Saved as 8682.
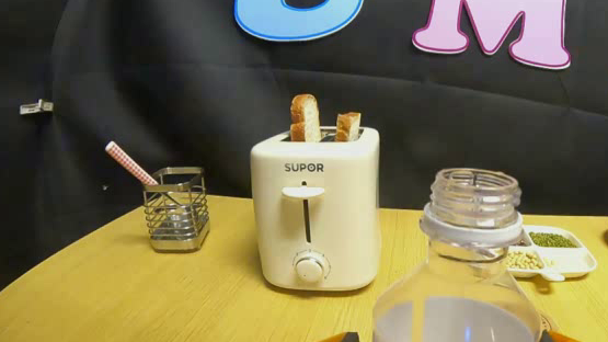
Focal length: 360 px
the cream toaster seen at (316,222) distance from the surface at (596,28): 78.2 centimeters.
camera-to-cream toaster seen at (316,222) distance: 32.2 centimeters.
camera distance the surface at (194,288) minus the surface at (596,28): -17.6 centimeters.
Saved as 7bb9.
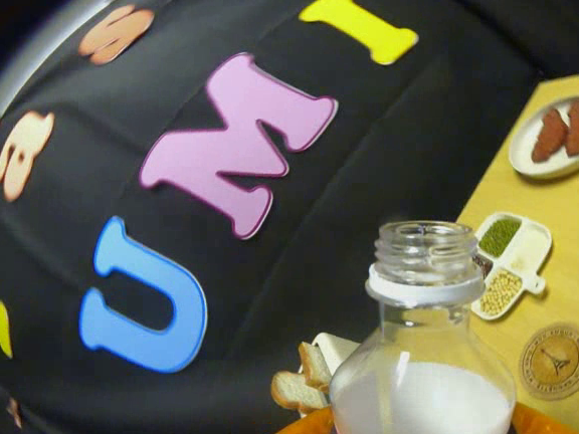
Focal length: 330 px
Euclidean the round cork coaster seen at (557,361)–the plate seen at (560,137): 42.1 centimeters.
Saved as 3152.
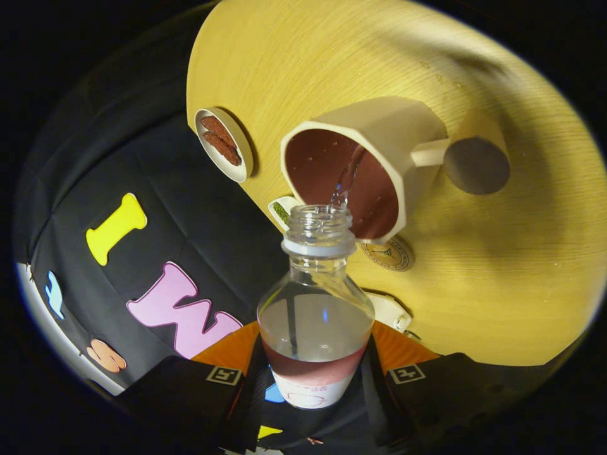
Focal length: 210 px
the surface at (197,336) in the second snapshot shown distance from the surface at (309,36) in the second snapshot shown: 76.8 centimeters.
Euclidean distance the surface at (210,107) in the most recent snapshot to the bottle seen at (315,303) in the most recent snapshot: 46.1 centimeters.
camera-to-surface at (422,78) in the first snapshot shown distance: 62.7 centimeters.
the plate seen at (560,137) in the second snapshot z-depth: 39.5 centimeters.
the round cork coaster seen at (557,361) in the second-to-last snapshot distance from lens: 20.9 centimeters.
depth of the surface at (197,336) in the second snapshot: 61.8 centimeters.
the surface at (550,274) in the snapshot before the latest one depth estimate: 29.4 centimeters.
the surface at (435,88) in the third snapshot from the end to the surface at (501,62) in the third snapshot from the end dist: 15.0 centimeters.
